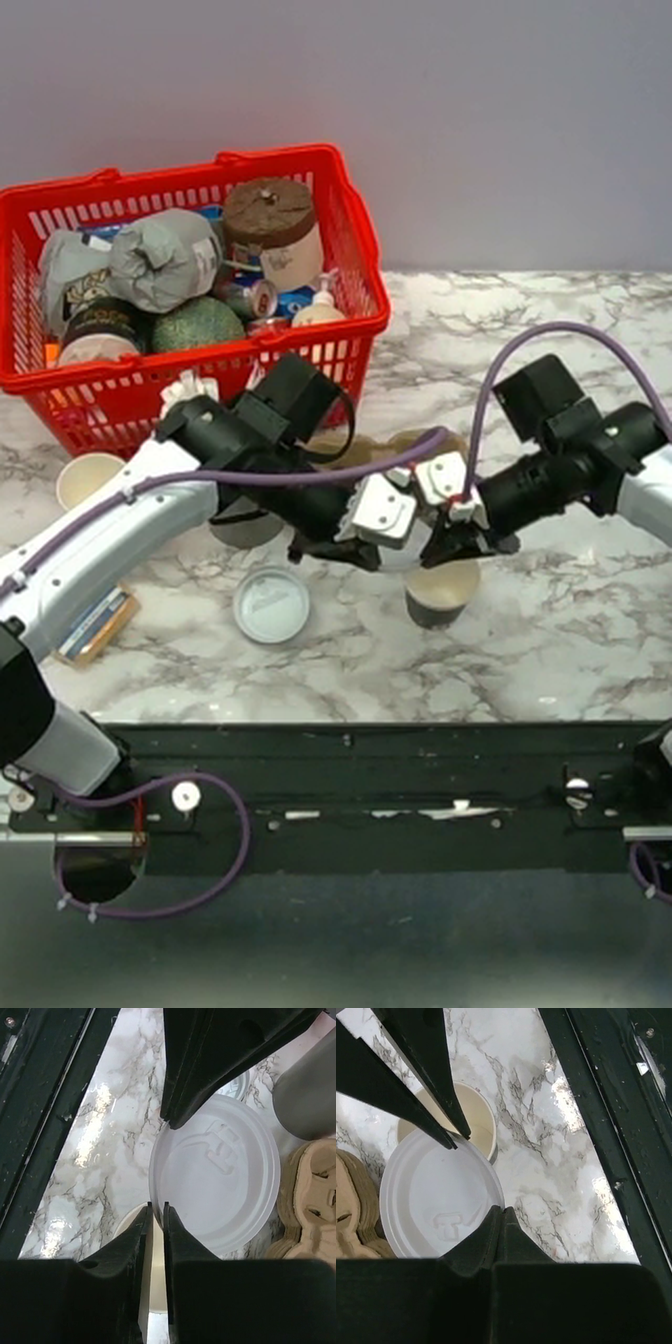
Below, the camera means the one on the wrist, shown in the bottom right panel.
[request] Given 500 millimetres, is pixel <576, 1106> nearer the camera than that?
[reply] yes
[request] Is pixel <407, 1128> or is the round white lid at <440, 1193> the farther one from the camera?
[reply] It's pixel <407, 1128>.
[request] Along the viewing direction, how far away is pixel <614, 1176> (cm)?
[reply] Pixel <614, 1176> sits about 32.7 centimetres away.
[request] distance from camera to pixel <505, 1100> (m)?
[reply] Depth: 0.340 metres.
